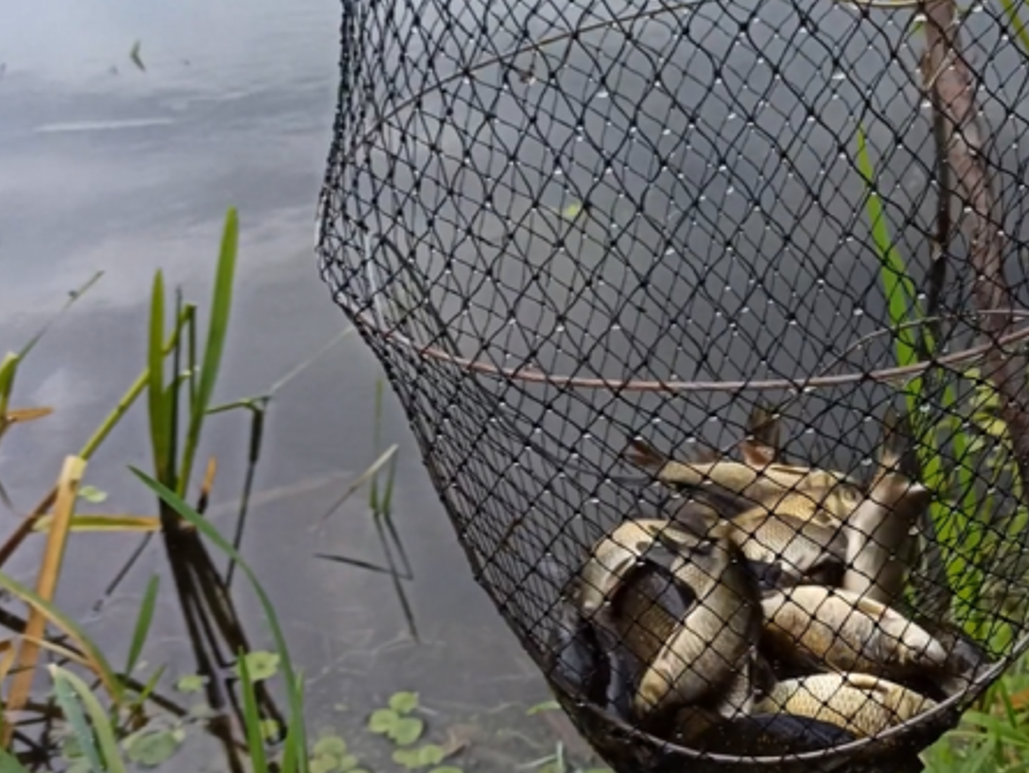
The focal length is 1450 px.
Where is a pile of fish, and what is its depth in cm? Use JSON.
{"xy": [759, 605], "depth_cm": 57.4}
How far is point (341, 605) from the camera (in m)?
1.18
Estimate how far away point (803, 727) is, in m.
0.55
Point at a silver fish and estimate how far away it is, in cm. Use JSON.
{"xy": [748, 480], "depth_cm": 62.6}
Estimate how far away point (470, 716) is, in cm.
108.1
